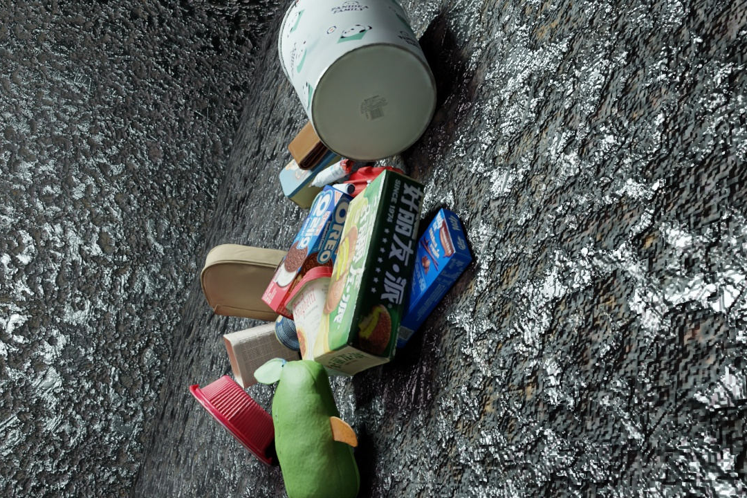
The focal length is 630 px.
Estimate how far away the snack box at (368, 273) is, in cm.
79.6
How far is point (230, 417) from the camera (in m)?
1.067
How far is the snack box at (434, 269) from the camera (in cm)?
75.8
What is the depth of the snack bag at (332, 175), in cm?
110.5
